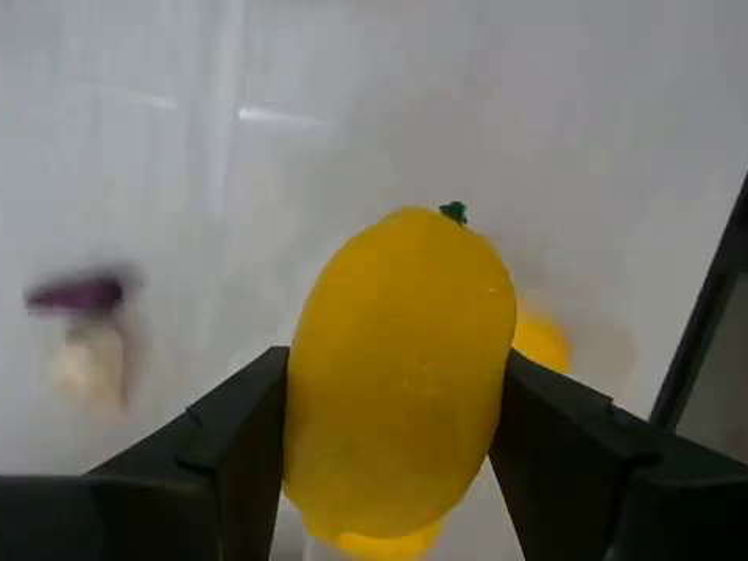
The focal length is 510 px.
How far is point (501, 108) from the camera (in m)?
0.246
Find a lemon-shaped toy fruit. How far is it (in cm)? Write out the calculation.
Pixel: (401, 342)
Opposite edges: (290, 355), (500, 391)
Apparent span = sqrt((500 - 290)^2 + (391 - 355)^2) = 213 px
Actual span ≈ 3.8 cm
Distance = focal length * actual span / apparent span = 510 * 3.8 / 213 = 9.1 cm
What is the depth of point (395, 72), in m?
0.244
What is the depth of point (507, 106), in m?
0.246
